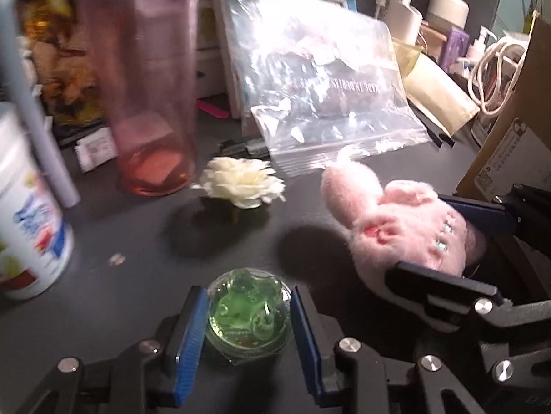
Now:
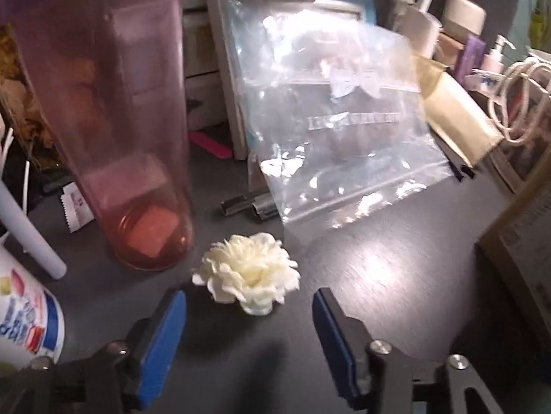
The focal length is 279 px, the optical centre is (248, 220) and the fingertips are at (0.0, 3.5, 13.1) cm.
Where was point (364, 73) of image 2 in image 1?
[344, 49]
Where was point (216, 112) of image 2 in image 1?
[216, 83]
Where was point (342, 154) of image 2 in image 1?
[323, 111]
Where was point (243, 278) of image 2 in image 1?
[235, 180]
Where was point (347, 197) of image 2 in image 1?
[329, 145]
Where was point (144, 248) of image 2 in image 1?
[150, 179]
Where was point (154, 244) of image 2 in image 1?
[159, 175]
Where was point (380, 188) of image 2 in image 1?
[360, 142]
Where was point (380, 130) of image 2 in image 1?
[360, 97]
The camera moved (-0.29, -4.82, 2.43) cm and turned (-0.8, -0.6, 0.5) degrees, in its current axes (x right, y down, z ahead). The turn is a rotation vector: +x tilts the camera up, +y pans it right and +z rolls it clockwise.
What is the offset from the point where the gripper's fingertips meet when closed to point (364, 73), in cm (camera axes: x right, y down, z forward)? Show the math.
Same point in image 1: (344, 49)
Lens distortion: too large to triangulate
Depth by eye ~ 20.0 cm
Right of the camera ~ 9.9 cm
Down from the camera ~ -12.5 cm
Offset = (right, down, depth) - fingertips = (9.9, -12.5, 20.0) - (0.0, 3.5, 13.1) = (9.9, -16.0, 6.9) cm
Would the fingertips close on that exact spot? no
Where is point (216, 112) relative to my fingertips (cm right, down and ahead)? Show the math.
Same point in image 1: (216, 83)
Lens distortion: too large to triangulate
Depth by eye ~ 23.9 cm
Right of the camera ~ -2.9 cm
Down from the camera ~ -9.8 cm
Offset = (right, down, depth) - fingertips = (-2.9, -9.8, 23.9) - (0.0, 3.5, 13.1) = (-2.9, -13.3, 10.8) cm
Would the fingertips close on that exact spot? no
